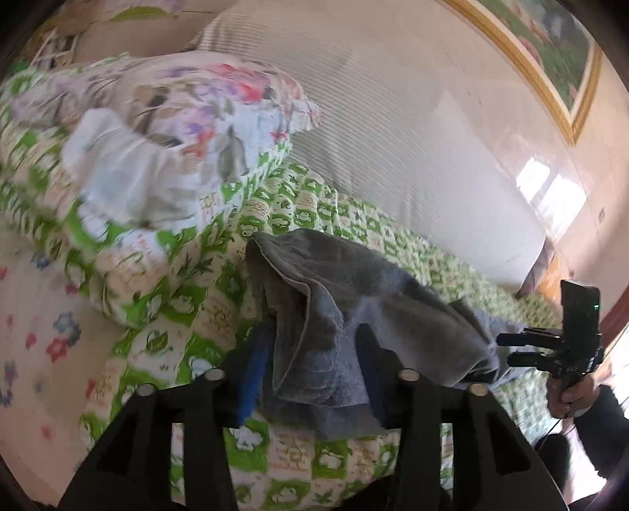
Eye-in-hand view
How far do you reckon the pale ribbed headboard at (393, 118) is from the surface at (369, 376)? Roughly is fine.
54 centimeters

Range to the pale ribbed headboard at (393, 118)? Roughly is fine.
44 centimeters

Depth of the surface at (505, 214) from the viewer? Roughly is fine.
59 centimeters

